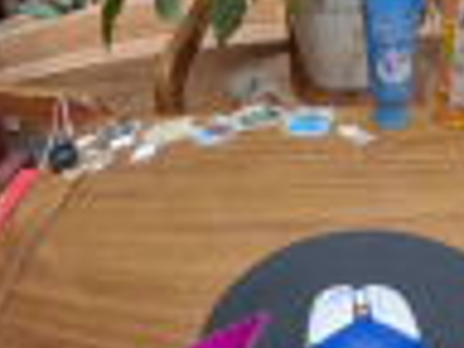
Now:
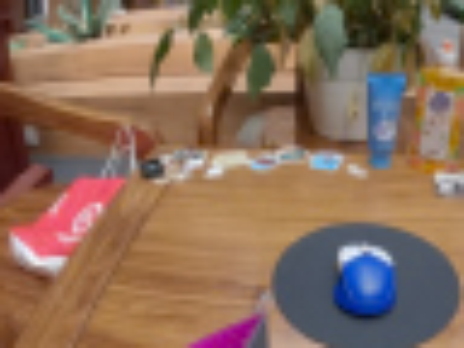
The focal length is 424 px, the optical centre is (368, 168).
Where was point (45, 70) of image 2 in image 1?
[26, 50]
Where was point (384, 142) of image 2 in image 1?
[394, 85]
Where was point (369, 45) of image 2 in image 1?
out of view
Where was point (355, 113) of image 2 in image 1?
[356, 53]
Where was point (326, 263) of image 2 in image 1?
[294, 319]
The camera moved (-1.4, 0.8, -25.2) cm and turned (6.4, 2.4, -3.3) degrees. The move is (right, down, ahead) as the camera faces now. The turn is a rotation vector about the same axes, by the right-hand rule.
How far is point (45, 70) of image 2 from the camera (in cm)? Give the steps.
Same point in image 1: (26, 50)
Lens distortion: too large to triangulate
Estimated depth ≈ 196.1 cm
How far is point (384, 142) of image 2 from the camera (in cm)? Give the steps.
Same point in image 1: (394, 85)
Lens distortion: small
With the camera's turn undone = (394, 85) rotated by (-6.4, -2.4, 3.3) degrees = (379, 134)
Shift in y = 134 - 142 = -8 px, too small to triangulate
Estimated depth ≈ 70.0 cm
